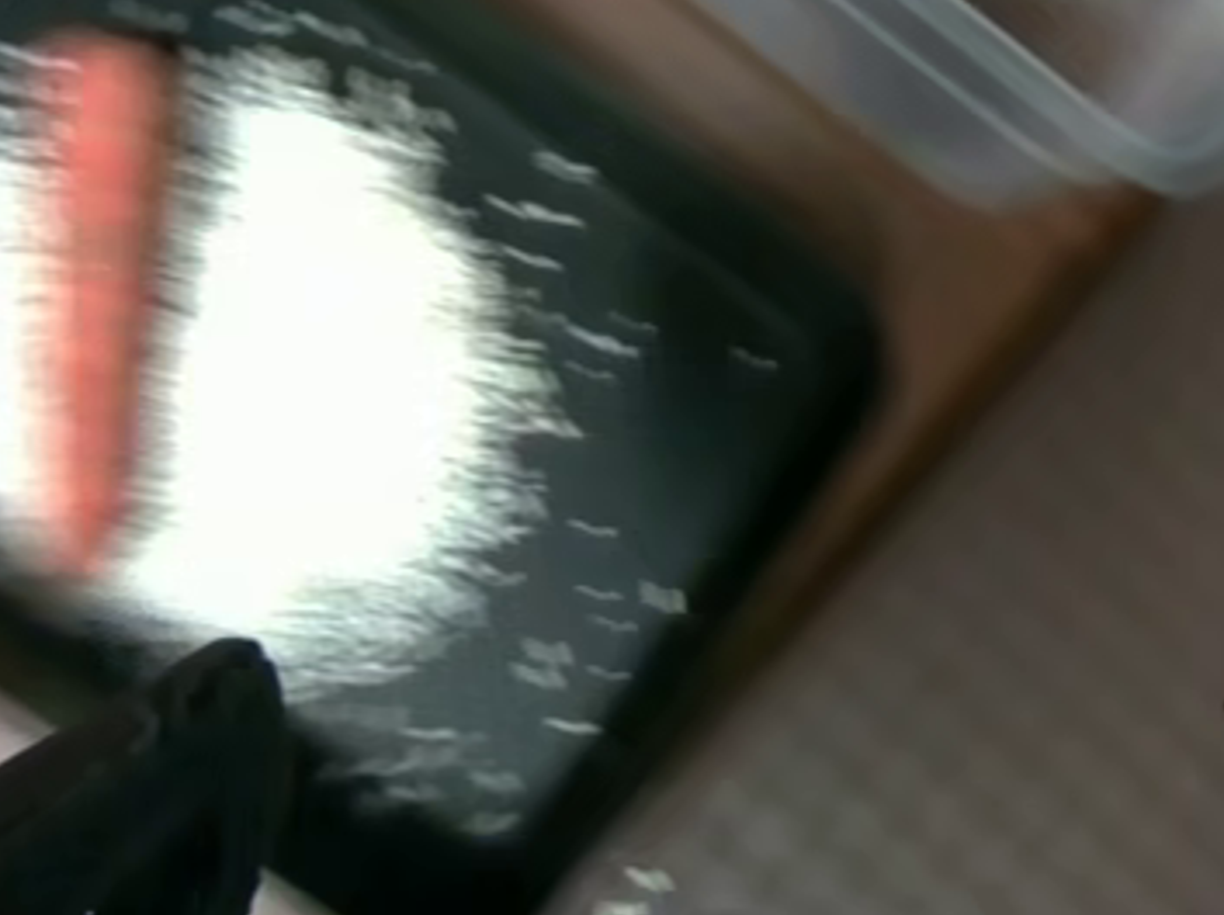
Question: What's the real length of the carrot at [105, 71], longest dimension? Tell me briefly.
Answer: Probably 12.3 centimeters.

